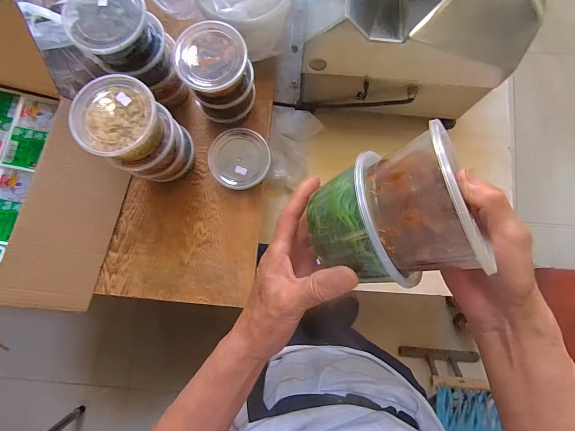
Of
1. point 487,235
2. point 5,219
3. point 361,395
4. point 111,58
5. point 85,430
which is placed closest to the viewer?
point 487,235

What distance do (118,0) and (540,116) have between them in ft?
6.257

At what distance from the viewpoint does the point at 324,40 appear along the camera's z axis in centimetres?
57.2

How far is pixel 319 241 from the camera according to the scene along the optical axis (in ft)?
0.798

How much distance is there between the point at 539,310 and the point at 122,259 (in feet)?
2.081

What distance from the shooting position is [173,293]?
0.599 metres

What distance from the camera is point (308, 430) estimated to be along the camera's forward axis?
0.295m

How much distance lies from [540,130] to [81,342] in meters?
2.504

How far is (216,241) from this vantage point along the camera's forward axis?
0.613 meters

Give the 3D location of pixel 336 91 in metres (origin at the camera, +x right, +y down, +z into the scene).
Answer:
(0.112, -0.283, 0.707)

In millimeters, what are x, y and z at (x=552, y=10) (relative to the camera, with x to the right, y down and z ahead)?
(1295, -1001, 1519)

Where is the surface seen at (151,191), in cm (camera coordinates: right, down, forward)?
(-27.5, -4.8, 62.3)

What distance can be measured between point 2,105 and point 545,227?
1940mm

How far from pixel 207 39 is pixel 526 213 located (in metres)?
1.591

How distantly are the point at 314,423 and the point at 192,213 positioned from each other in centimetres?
43.5

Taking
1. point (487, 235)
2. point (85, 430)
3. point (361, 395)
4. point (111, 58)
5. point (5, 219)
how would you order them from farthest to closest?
1. point (85, 430)
2. point (5, 219)
3. point (111, 58)
4. point (361, 395)
5. point (487, 235)

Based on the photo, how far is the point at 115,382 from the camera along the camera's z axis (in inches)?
57.37

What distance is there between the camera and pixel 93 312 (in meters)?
1.431

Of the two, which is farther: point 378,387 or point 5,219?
point 5,219

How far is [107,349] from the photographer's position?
4.734ft

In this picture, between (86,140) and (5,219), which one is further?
(5,219)

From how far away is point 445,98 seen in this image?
69.6 cm

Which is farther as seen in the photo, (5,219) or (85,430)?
(85,430)
